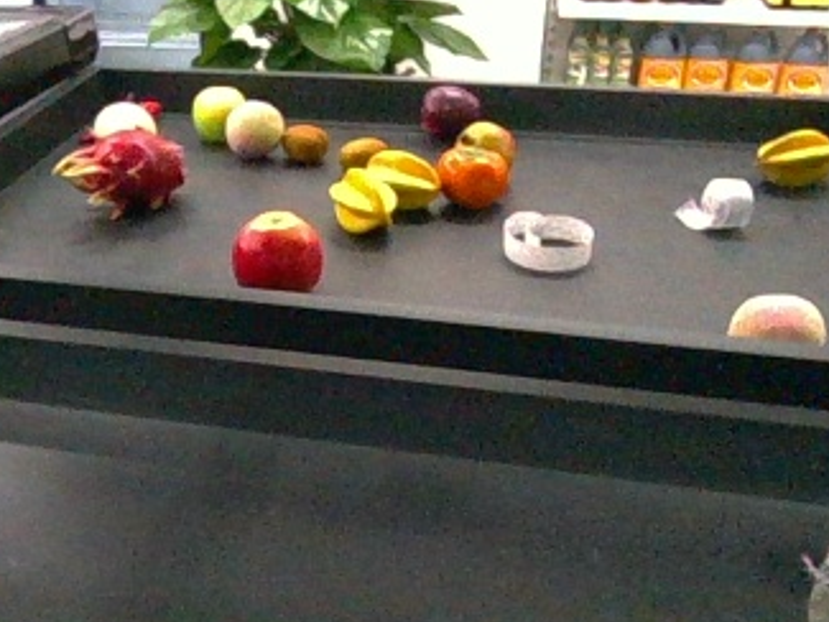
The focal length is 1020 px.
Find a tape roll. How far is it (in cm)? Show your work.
Pixel: (539, 243)
Endpoints: (503, 238), (590, 247)
Apparent size = √((590 - 503)² + (247 - 238)²) = 87 px
Actual size ≈ 9.6 cm
Distance from the camera = focal length × actual size / apparent size = 1020 × 9.6 / 87 = 112.6 cm
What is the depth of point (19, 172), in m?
1.419
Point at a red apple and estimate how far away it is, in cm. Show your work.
Pixel: (274, 248)
Endpoints: (233, 252), (322, 252)
Apparent size = 322 - 233 = 89 px
Actual size ≈ 9.4 cm
Distance from the camera = focal length × actual size / apparent size = 1020 × 9.4 / 89 = 107.7 cm
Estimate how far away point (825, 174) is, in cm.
130.3
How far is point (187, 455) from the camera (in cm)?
82.6
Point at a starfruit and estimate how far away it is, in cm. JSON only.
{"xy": [794, 159], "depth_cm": 129.2}
